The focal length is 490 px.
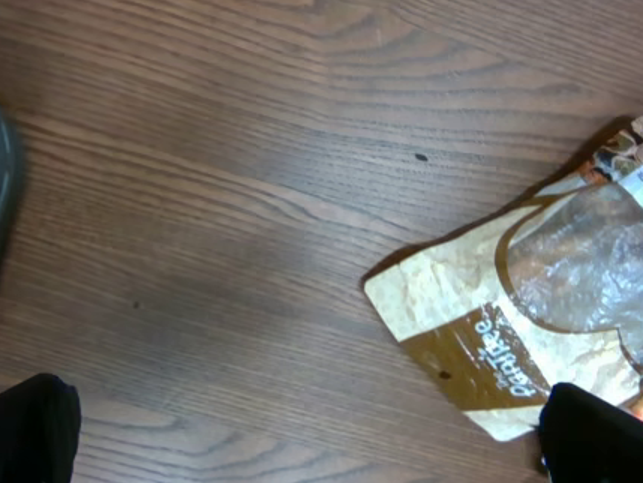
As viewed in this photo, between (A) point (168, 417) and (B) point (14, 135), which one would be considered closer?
(B) point (14, 135)

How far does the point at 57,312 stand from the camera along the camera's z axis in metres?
0.300

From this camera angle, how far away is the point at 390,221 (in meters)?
0.322

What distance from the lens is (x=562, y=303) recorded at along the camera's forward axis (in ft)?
0.945

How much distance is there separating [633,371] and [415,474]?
0.155 meters

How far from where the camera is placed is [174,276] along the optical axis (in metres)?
0.307

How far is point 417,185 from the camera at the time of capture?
1.059ft

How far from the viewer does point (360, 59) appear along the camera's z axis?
1.017ft

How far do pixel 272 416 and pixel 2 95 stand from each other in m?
0.262

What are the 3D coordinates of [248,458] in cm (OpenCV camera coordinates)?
(-4.9, 14.4, 32.5)

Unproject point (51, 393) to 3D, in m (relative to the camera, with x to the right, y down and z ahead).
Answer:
(-0.050, 0.028, 0.089)

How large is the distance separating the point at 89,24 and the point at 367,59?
0.566ft

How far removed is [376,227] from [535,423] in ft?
0.519

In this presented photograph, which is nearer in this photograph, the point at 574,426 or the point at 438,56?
the point at 574,426

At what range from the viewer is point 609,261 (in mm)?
289

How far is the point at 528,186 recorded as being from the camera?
0.334 metres

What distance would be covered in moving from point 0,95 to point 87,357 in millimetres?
169

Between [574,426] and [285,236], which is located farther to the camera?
[285,236]

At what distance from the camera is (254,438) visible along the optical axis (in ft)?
1.064

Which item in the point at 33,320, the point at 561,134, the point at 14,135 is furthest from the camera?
the point at 561,134

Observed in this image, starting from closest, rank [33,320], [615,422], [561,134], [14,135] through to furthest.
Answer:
[615,422], [14,135], [33,320], [561,134]

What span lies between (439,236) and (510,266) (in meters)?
0.053

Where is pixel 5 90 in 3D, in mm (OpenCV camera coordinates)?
(-191, -91, 283)
